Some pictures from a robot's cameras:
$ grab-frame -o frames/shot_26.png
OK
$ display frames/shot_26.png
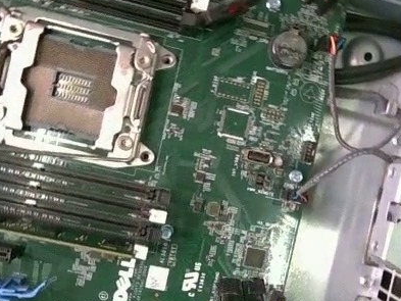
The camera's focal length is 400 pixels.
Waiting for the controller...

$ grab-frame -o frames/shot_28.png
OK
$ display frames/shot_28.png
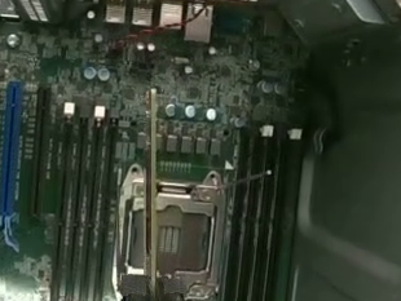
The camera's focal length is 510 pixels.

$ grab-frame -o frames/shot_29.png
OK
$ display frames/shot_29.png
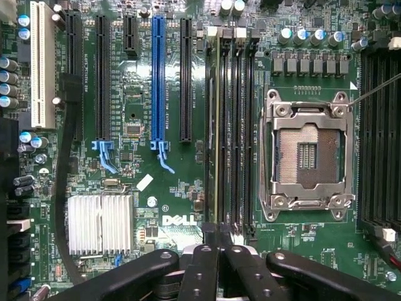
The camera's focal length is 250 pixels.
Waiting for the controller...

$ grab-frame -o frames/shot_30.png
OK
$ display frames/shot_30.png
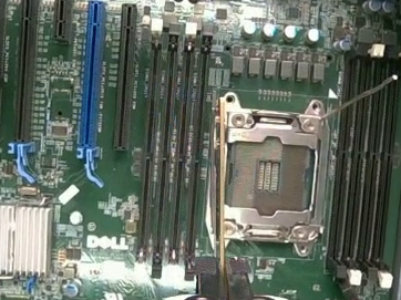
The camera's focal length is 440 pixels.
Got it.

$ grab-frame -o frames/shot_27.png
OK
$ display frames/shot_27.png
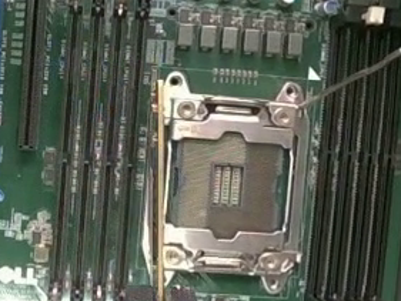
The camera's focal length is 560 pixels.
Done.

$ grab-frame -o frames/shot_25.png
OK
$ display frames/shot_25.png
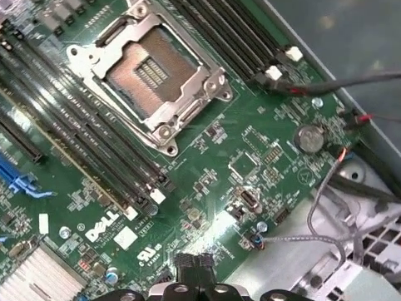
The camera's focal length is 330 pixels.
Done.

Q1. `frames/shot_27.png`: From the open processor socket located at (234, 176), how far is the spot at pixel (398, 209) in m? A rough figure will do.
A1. Just about 0.08m.

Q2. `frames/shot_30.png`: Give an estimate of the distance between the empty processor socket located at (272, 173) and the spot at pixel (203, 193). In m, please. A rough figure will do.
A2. Close to 0.05m.

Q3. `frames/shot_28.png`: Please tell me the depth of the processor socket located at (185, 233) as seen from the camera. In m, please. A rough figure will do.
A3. I'd say 0.37m.

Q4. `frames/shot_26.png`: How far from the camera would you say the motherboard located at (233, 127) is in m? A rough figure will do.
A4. I'd say 0.23m.

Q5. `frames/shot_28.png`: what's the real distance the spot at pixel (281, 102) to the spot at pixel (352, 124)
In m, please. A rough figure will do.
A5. About 0.06m.

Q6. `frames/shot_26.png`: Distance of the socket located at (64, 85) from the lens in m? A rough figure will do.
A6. 0.23m.

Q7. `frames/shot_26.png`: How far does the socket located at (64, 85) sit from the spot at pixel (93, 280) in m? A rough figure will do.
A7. ~0.11m

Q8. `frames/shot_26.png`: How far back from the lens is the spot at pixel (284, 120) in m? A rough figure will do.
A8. Estimated at 0.24m.

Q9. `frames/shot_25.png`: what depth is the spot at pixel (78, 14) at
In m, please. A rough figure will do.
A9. The camera is 0.22m from the spot at pixel (78, 14).

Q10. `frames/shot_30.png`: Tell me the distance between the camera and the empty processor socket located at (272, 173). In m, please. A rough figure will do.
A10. I'd estimate 0.28m.

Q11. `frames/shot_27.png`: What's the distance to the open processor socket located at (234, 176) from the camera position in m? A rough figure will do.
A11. It's roughly 0.27m from the lens.

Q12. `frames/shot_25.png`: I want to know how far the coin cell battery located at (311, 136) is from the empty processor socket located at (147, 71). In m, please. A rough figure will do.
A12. They're about 0.13m apart.

